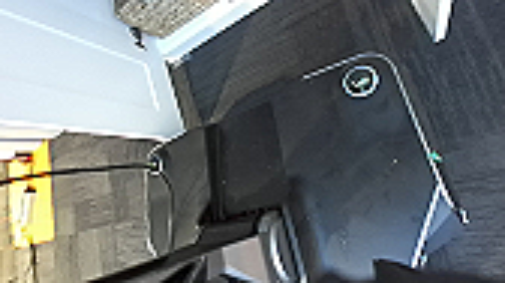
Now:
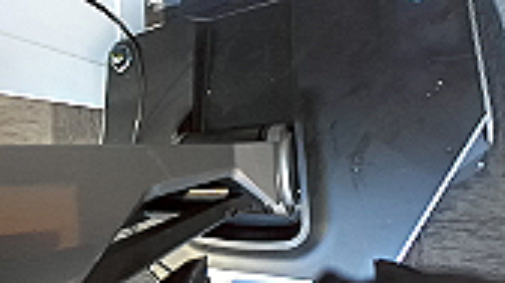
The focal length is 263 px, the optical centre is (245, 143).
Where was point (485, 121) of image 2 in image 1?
[439, 189]
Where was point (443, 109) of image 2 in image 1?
[402, 183]
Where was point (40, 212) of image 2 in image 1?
out of view
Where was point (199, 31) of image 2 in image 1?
[209, 135]
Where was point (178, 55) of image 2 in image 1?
[196, 157]
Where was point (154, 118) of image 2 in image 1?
[184, 210]
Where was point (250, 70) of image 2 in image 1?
[251, 161]
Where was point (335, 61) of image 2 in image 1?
[310, 151]
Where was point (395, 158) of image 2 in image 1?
[372, 228]
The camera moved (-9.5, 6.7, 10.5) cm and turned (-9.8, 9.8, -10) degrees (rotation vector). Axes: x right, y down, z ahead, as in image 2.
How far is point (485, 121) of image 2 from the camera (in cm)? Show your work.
In image 1: (439, 189)
Lens distortion: small
With the camera's turn undone = (439, 189) rotated by (9.8, -9.8, 10) degrees = (368, 167)
Parallax in x = 368 - 485 = -117 px
Pixels from centre = 368 - 245 = 123 px
Depth = (focal length × move right - pixels from centre × move ahead) / parallax = (263 × (-9.5) - 123 × 10.5) / (-117) = (-2498.5 - 1291.5) / (-117) = -3790 / (-117) = 32.4 cm
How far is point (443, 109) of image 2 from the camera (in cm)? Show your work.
In image 1: (402, 183)
Lens distortion: small
With the camera's turn undone = (402, 183) rotated by (9.8, -9.8, 10) degrees = (340, 157)
Parallax in x = 340 - 443 = -103 px
Pixels from centre = 340 - 245 = 95 px
Depth = (focal length × move right - pixels from centre × move ahead) / parallax = (263 × (-9.5) - 95 × 10.5) / (-103) = (-2498.5 - 997.5) / (-103) = -3496 / (-103) = 33.9 cm
